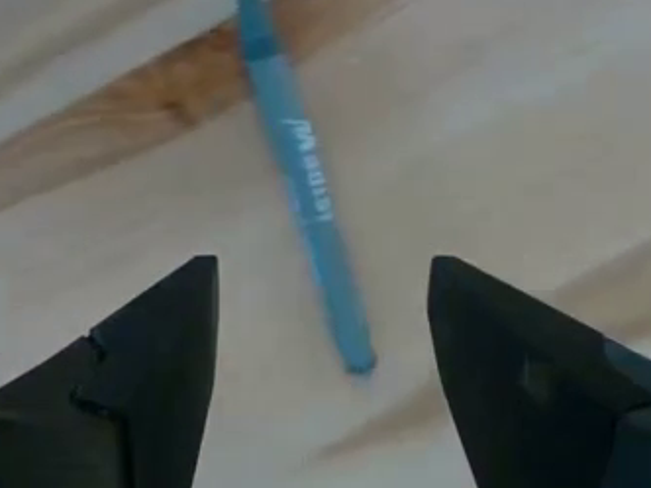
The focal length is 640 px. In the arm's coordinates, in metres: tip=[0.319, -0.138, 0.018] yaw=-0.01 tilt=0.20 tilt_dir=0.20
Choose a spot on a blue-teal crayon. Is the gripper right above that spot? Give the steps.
Blue-teal crayon: pixel (300, 193)
Spot straight below the gripper: (296, 225)
Offset right in the image ≈ 0.000 m
Offset up in the image ≈ 0.008 m
Image right, in the arm's axes = (cos(yaw), sin(yaw)) = (cos(-0.01), sin(-0.01)) = (1.000, -0.010)
Image up, in the arm's axes = (-sin(yaw), cos(yaw)) = (0.010, 1.000)
Move = offset right · image right + offset up · image up = 0.000 · (1.000, -0.010) + 0.008 · (0.010, 1.000) = (0.000, 0.008) m
Goal = tip + move = (0.319, -0.138) + (0.000, 0.008) = (0.319, -0.130) m
Distance to move = √(0.000² + 0.008²) = 0.008 m
Lined up (within 0.02 m)? 0.008 < 0.02, so yes
